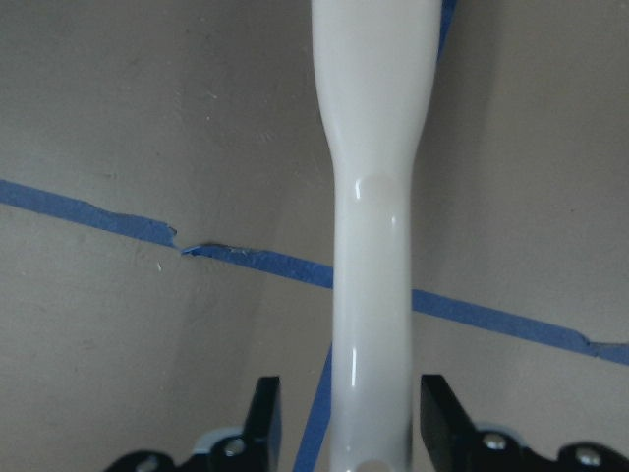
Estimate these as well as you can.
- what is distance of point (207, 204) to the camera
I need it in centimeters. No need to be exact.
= 19
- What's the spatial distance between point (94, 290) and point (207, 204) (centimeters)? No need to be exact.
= 7
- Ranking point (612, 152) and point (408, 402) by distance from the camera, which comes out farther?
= point (612, 152)
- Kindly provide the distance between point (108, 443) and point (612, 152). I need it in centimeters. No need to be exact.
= 26
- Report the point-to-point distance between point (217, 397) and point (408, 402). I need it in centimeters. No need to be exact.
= 11
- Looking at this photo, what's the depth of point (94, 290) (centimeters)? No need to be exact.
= 20
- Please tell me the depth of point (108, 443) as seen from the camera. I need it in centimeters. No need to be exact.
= 22
